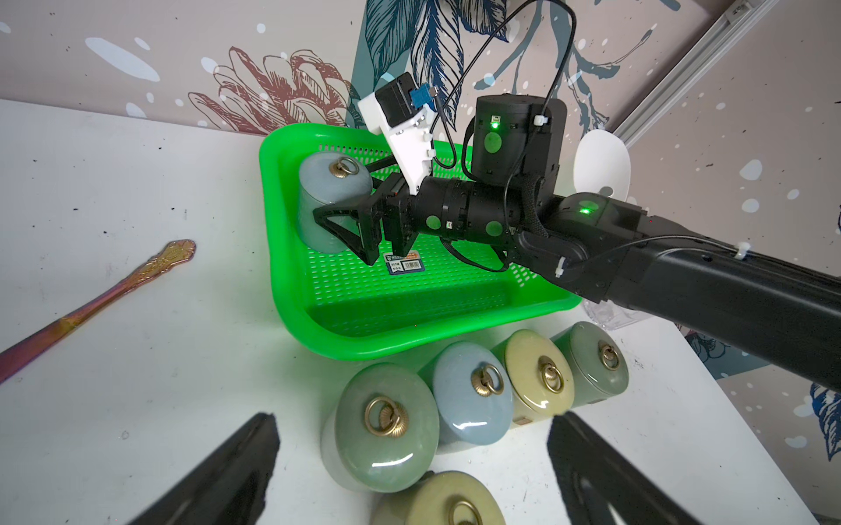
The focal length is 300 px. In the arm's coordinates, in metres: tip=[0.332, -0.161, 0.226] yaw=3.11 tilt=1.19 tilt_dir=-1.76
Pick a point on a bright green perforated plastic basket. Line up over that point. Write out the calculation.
Bright green perforated plastic basket: at (387, 349)
Where the gripper would land: (319, 481)
Offset right in the picture ~ 0.024 m
Offset up in the picture ~ 0.073 m
Picture right, in the arm's axes = (cos(yaw), sin(yaw)) = (cos(3.11), sin(3.11)) = (-1.000, 0.032)
Picture up, in the arm's axes = (-sin(yaw), cos(yaw)) = (-0.032, -1.000)
Move = offset right * picture right + offset up * picture up = 0.024 * (-1.000, 0.032) + 0.073 * (-0.032, -1.000) = (-0.026, -0.072) m
Target = tip + move = (0.332, -0.161) + (-0.026, -0.072) = (0.306, -0.233) m
Distance to move = sqrt((-0.026)**2 + (-0.072)**2) = 0.077 m
Already lined up (within 0.02 m)? 0.077 >= 0.02, so no
